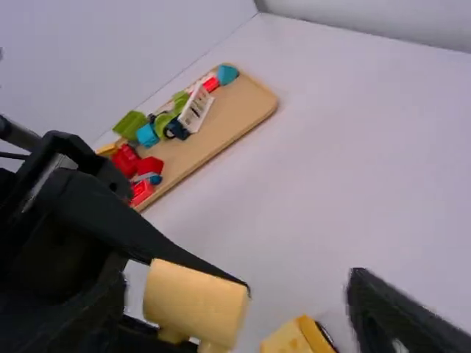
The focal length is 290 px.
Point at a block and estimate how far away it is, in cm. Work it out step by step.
Pixel: (228, 73)
Edges: (217, 78), (236, 68)
Size in pixels = √((236 − 217)² + (78 − 68)²) = 21 px
Actual size ≈ 4.4 cm
Distance from the camera = focal length × actual size ÷ size in pixels = 290 × 4.4 ÷ 21 = 60.8 cm
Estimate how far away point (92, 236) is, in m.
0.10
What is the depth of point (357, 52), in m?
0.45
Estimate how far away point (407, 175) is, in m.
0.29
